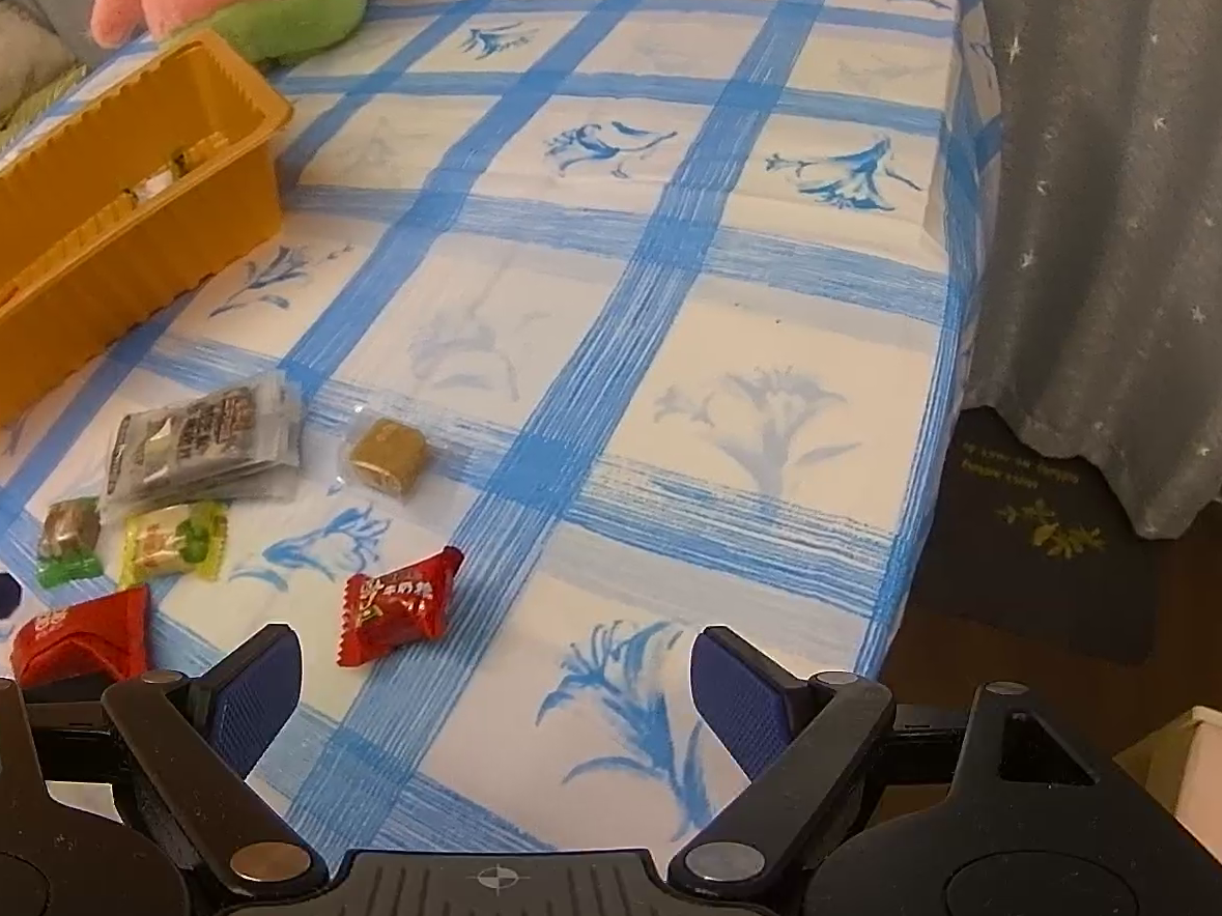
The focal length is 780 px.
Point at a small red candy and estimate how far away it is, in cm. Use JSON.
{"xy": [396, 604], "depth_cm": 20.8}
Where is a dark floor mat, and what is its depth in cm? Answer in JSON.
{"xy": [1028, 524], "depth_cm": 87.2}
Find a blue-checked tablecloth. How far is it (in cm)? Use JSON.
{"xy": [707, 317], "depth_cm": 26.0}
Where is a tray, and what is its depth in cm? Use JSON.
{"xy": [12, 348], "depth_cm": 31.9}
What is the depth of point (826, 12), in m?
0.367
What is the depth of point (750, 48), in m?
0.359
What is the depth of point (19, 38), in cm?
107.4
